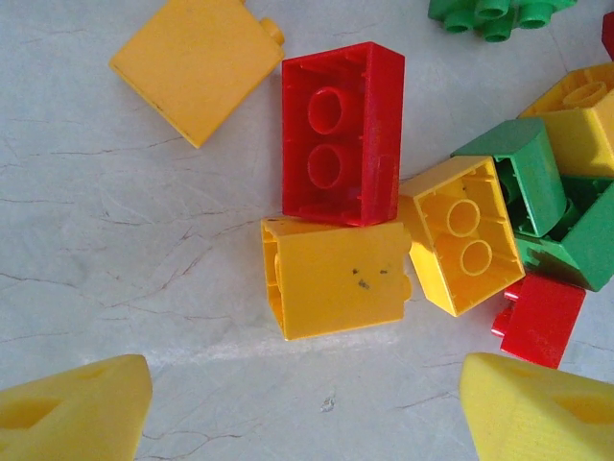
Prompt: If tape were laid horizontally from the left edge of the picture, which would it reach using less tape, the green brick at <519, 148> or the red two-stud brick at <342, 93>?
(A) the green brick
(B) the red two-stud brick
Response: (B)

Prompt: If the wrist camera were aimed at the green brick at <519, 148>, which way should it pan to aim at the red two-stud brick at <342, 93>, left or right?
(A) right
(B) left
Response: (B)

